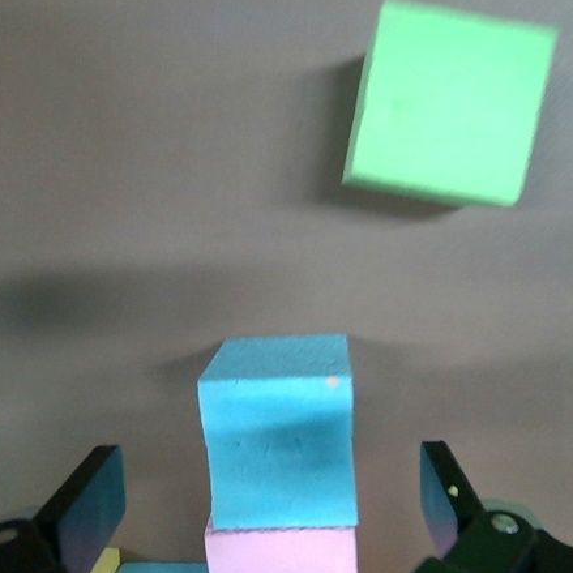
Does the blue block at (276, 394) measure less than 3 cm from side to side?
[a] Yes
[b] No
[b]
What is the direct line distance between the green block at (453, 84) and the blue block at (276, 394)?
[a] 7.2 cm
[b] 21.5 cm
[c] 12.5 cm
[c]
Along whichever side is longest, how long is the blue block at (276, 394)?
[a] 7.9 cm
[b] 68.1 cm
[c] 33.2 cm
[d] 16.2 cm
[a]
